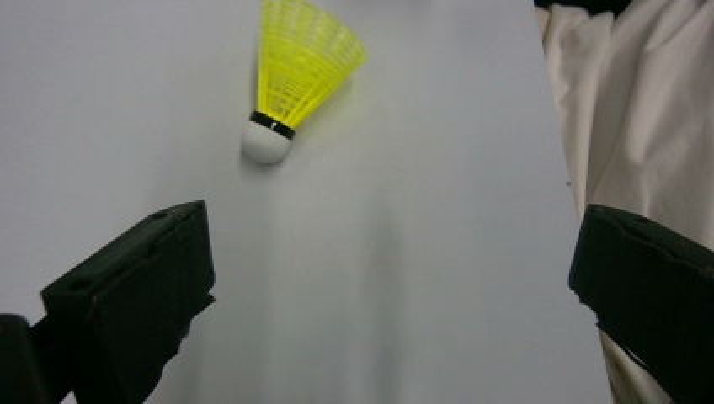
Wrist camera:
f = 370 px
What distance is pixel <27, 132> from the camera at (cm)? That's 21.6 cm.
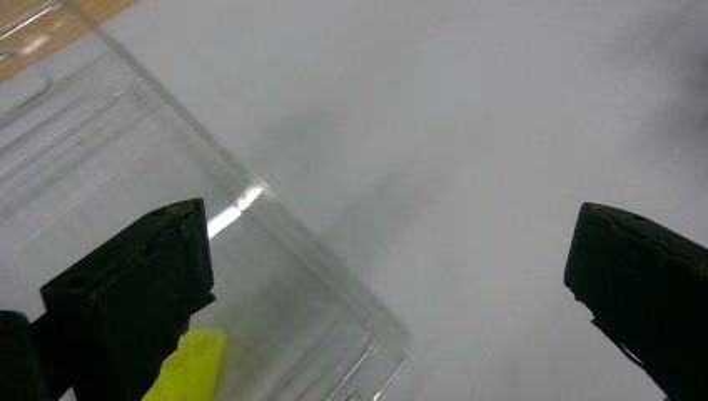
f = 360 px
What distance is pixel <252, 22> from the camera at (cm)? That's 28.7 cm.
